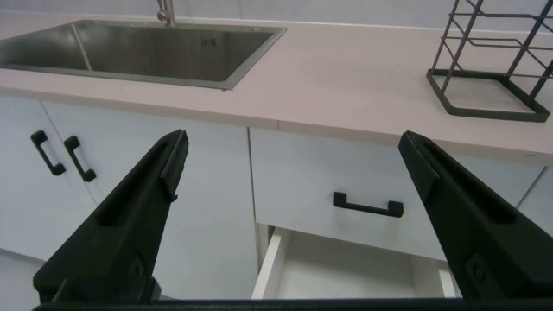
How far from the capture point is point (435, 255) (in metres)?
0.467

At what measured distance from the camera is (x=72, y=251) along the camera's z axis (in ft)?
0.230

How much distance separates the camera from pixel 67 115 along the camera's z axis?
1.619 feet

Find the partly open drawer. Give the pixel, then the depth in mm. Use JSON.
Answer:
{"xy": [346, 269], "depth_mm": 642}

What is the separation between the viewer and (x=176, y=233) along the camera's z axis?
2.062 ft

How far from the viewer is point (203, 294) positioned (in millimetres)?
781

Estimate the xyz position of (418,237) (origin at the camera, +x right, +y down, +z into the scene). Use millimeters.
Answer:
(227, 119, 453)

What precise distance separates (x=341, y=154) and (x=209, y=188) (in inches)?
9.81

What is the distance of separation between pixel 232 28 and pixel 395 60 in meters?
0.468

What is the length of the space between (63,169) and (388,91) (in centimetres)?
65.6

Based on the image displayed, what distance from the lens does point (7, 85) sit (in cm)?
48.0

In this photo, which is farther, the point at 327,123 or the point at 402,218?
the point at 402,218

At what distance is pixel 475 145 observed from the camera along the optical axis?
326 mm

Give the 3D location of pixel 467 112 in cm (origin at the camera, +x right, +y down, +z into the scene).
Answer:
(25.3, -6.8, 37.5)

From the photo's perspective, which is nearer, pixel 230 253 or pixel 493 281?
pixel 493 281

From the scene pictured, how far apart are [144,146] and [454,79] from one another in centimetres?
54.0

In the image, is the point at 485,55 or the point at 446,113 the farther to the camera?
the point at 485,55

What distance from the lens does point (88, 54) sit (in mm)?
903
